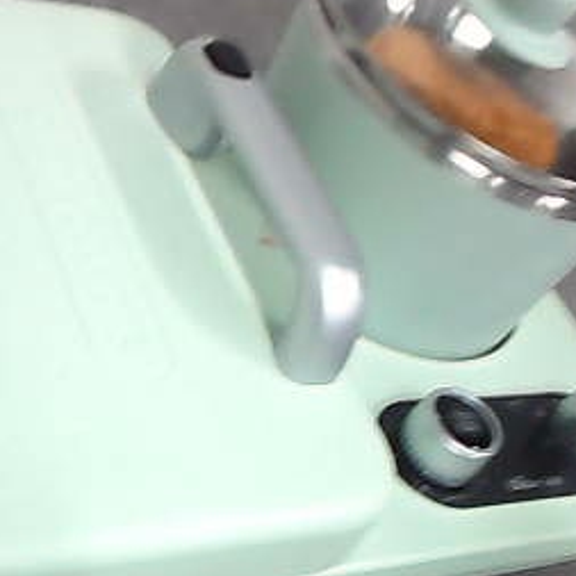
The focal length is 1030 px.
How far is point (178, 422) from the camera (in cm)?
30.4
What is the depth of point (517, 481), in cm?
39.7
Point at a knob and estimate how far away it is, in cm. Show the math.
Pixel: (451, 429)
Endpoints: (419, 403), (482, 466)
Size in pixels = √((482 − 419)² + (466 − 403)²) = 89 px
Physical size ≈ 3.2 cm
Distance = focal length × physical size ÷ size in pixels = 1030 × 3.2 ÷ 89 = 37.0 cm
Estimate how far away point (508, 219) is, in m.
0.371
